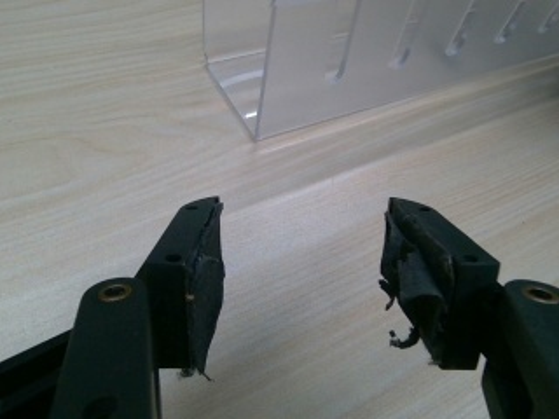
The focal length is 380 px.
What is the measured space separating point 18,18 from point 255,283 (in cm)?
21.4

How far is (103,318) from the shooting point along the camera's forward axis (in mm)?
61

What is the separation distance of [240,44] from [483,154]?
0.488 ft

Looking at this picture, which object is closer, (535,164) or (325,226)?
(325,226)

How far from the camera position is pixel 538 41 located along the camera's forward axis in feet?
0.794

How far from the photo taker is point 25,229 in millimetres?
148

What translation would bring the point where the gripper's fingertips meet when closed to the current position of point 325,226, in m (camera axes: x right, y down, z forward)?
(0.013, 0.000, 0.056)

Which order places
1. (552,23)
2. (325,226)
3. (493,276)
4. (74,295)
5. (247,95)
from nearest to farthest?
(493,276), (74,295), (325,226), (247,95), (552,23)

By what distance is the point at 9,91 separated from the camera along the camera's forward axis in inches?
7.35

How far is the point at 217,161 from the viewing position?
18.1 cm

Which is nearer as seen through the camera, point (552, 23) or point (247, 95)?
point (247, 95)

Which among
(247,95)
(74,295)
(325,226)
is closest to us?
(74,295)

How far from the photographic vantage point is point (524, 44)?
23.8 centimetres

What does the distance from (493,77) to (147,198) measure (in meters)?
0.233

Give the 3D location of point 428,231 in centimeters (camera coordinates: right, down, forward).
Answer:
(3.3, 0.5, 8.5)

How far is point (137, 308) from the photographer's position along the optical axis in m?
0.063

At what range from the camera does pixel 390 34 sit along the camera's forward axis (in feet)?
0.565

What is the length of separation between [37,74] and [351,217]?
17.9 cm

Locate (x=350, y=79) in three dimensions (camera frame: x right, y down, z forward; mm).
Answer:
(35, -64, 186)

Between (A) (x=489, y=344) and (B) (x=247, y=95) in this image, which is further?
(B) (x=247, y=95)

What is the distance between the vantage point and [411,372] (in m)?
0.140

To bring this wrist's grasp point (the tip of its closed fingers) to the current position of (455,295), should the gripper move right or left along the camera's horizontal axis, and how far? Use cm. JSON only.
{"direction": "right", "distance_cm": 2.7}

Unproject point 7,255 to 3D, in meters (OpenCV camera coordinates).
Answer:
(-0.103, 0.018, 0.141)

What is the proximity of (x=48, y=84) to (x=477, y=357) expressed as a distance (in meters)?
0.220

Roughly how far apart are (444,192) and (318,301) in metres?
0.090

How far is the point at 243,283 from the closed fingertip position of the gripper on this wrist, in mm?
47

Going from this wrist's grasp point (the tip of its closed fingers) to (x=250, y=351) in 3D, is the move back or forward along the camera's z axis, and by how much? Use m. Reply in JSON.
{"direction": "forward", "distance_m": 0.022}
